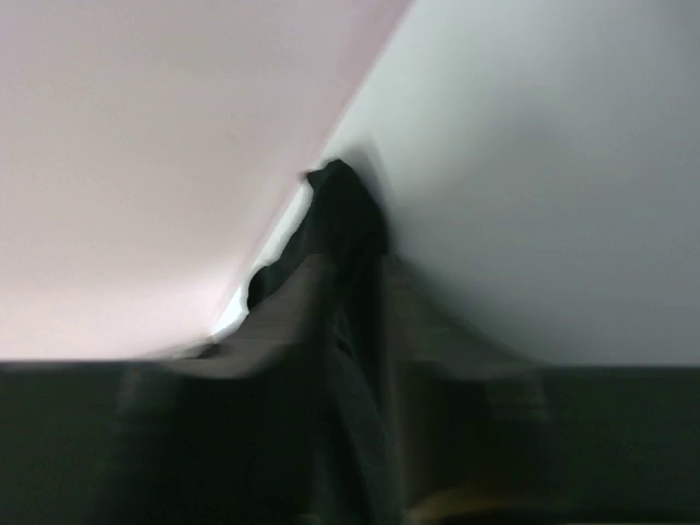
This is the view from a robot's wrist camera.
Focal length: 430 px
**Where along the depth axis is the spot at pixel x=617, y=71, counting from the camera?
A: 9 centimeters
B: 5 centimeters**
A

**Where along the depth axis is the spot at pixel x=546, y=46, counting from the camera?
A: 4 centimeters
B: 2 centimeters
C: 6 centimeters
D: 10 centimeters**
D

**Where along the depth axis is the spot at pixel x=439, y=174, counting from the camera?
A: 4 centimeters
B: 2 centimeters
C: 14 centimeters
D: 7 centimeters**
C

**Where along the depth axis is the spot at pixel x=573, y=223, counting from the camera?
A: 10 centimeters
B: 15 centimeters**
A

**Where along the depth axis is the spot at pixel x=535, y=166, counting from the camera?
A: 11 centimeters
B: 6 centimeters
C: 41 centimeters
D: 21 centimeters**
A

